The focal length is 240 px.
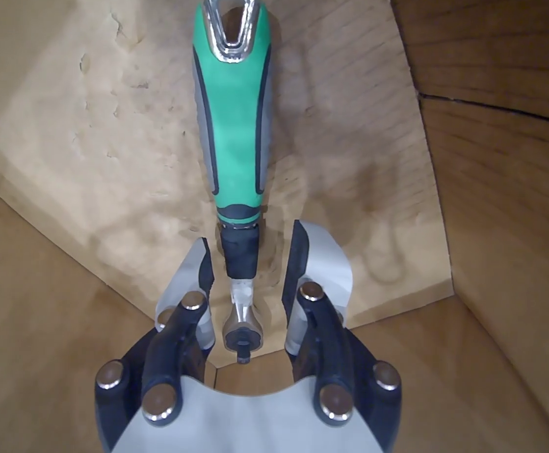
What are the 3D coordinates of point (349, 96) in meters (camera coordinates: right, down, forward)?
(0.034, -0.057, 0.106)

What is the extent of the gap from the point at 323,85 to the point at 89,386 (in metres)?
0.208

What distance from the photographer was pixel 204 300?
83 millimetres

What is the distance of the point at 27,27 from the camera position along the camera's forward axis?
3.33 inches

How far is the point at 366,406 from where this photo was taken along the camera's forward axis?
0.061 m

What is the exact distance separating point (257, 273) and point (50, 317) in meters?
0.127

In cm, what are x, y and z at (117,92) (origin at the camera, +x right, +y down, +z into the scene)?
(-7.1, -6.0, 10.2)

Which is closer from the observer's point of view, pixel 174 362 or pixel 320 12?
pixel 174 362

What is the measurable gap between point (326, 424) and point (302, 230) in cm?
7.4

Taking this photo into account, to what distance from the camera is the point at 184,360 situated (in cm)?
6.6

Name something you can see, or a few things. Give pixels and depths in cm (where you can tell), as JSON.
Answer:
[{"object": "box floor", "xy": [100, 141], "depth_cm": 11.3}, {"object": "box walls", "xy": [502, 167]}]

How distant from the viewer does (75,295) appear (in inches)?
5.77

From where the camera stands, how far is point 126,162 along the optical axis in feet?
0.393

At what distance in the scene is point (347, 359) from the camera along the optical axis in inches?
2.58

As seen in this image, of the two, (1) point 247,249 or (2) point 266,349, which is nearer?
(1) point 247,249

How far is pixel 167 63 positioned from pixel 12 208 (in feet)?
0.440

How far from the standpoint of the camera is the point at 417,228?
14.7 cm

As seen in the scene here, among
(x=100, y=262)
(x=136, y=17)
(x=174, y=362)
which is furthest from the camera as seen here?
(x=100, y=262)
